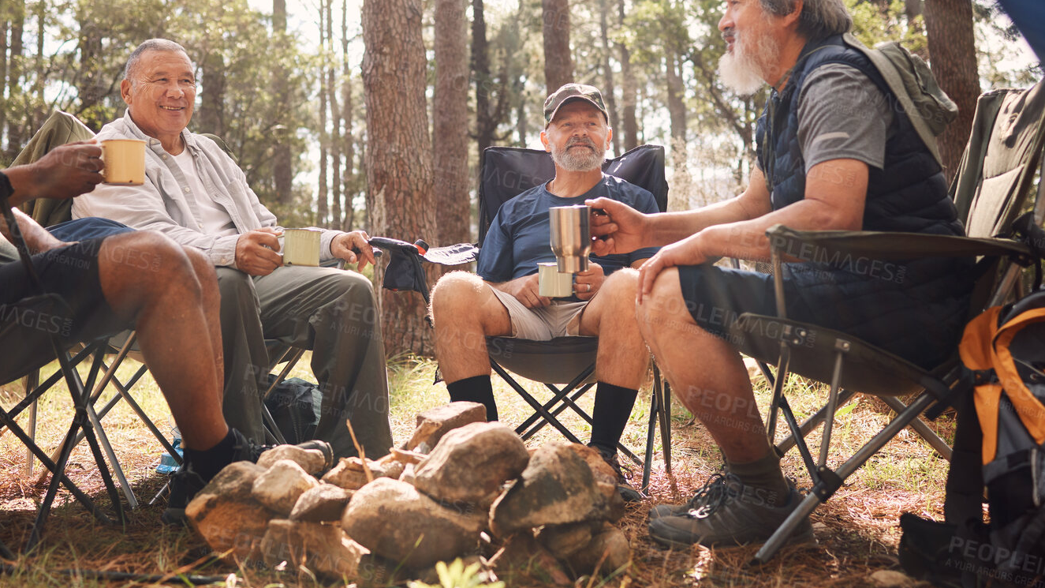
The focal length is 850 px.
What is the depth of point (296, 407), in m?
2.783
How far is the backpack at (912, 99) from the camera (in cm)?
198.4
